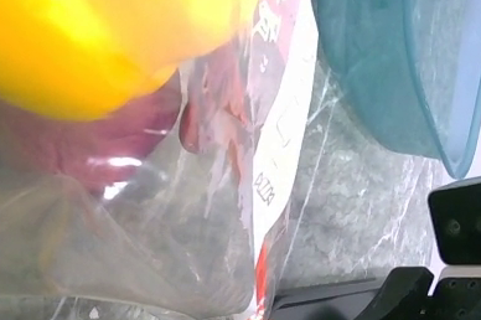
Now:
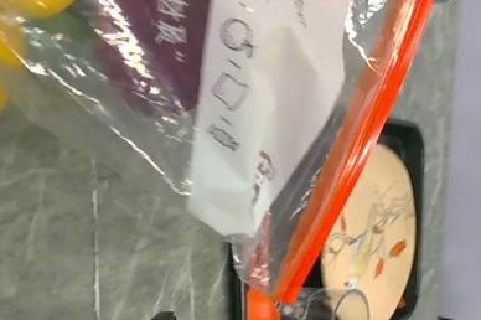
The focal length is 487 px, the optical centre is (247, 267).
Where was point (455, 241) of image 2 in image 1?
out of view
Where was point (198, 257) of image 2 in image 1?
out of view
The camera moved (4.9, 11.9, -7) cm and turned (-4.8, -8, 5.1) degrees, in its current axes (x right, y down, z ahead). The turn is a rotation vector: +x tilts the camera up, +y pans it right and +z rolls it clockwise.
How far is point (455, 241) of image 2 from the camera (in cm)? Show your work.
In image 1: out of view, so can't triangulate
Depth ≈ 78.3 cm
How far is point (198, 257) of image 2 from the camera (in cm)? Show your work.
In image 1: out of view, so can't triangulate
Depth ≈ 36.5 cm
